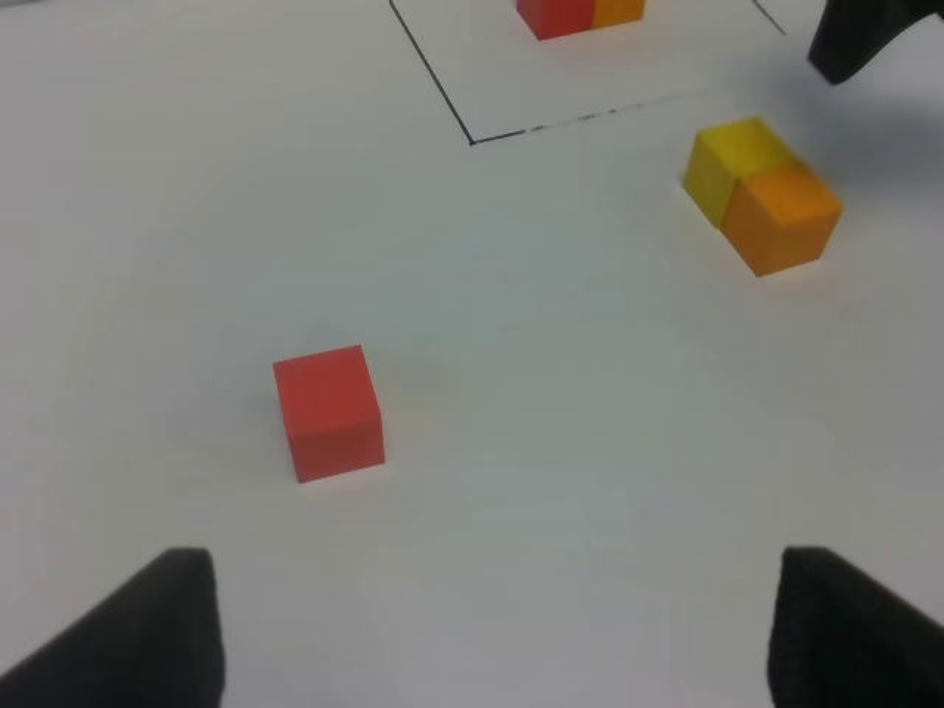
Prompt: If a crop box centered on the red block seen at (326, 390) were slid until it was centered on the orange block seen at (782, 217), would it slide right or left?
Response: Right

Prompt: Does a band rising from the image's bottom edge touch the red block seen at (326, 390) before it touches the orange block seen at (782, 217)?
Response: Yes

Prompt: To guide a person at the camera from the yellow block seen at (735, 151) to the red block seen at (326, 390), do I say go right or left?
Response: Left

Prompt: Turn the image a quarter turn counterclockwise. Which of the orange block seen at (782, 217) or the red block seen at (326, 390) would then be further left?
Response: The orange block

